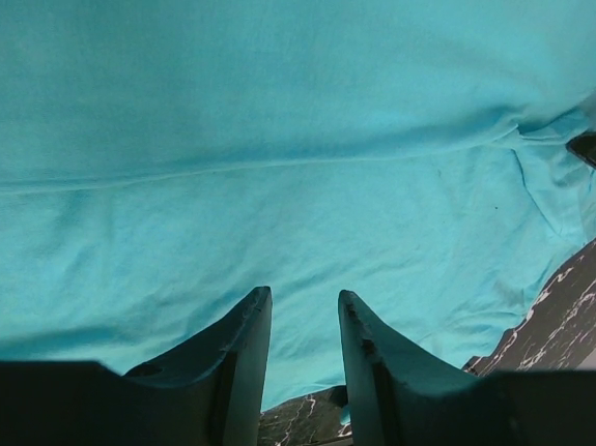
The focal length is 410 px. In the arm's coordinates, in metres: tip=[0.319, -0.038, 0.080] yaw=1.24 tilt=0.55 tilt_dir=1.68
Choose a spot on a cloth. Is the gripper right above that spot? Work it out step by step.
Cloth: at (189, 149)
Going straight down, the gripper lands at: (238, 210)
Error right in the image ~ -0.019 m
Error up in the image ~ 0.036 m
Image right, in the arm's axes = (cos(yaw), sin(yaw)) = (cos(1.24), sin(1.24)) = (0.325, 0.946)
Image up, in the arm's axes = (-sin(yaw), cos(yaw)) = (-0.946, 0.325)
Move = error right * image right + error up * image up = -0.019 * (0.325, 0.946) + 0.036 * (-0.946, 0.325) = (-0.040, -0.006) m
Target = tip + move = (0.319, -0.038) + (-0.040, -0.006) = (0.279, -0.044) m
Length of the move = sqrt((-0.040)**2 + (-0.006)**2) = 0.040 m
Lined up (within 0.02 m)? 0.040 >= 0.02, so no
